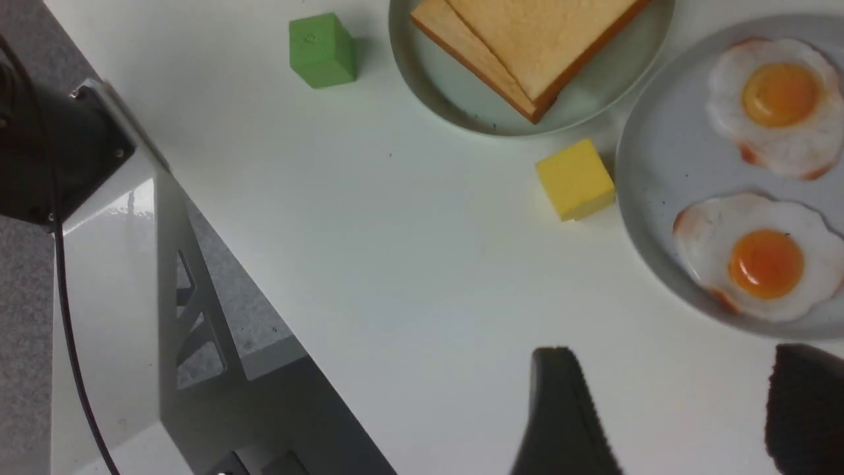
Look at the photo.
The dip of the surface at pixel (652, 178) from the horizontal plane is 3 degrees.
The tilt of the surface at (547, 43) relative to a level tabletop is 30 degrees.
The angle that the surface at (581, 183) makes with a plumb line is 90 degrees.
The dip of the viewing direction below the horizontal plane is 70 degrees.
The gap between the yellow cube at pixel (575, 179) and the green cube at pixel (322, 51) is 15.6 cm.
